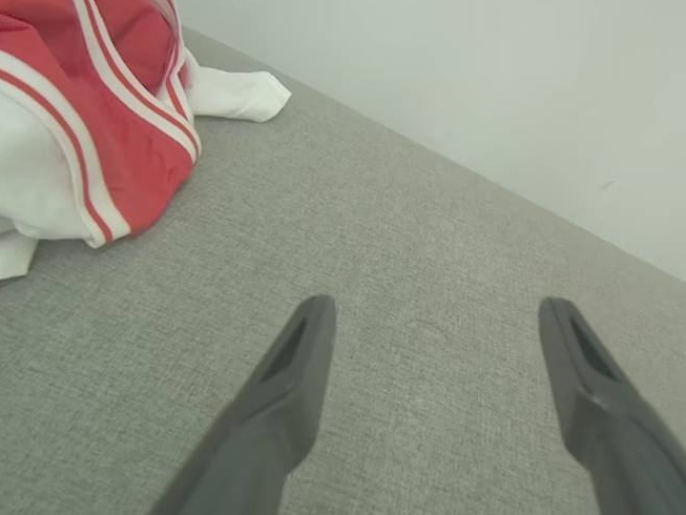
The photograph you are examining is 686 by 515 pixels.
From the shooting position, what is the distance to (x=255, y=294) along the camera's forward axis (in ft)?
0.779

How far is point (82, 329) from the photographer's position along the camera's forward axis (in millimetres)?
204

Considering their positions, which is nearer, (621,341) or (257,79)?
(621,341)

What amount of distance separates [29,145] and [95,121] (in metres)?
0.032

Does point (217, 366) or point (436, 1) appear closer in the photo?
point (217, 366)

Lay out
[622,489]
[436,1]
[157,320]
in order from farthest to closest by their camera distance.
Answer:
1. [436,1]
2. [157,320]
3. [622,489]

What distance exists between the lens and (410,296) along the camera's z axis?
267 millimetres

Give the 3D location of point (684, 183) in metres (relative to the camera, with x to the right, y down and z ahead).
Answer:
(0.418, -0.092, 0.579)

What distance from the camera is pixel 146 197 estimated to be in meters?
0.245

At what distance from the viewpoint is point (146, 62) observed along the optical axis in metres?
0.296

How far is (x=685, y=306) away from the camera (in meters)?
0.391

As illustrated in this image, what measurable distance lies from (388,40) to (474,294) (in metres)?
0.392

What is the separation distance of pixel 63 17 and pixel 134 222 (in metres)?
0.090

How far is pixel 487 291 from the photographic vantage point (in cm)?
29.5

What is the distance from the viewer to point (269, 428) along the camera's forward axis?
0.077 meters

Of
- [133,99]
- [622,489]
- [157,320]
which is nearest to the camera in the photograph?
[622,489]

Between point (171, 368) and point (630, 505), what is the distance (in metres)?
0.173

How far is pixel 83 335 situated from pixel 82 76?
0.406 feet

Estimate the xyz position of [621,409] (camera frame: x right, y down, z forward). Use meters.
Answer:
(0.040, 0.022, 0.069)

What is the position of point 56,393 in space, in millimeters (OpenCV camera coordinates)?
(-95, 46, 186)

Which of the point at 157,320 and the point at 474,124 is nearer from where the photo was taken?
the point at 157,320

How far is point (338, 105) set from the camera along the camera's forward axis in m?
0.440

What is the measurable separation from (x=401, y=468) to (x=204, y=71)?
0.884 feet
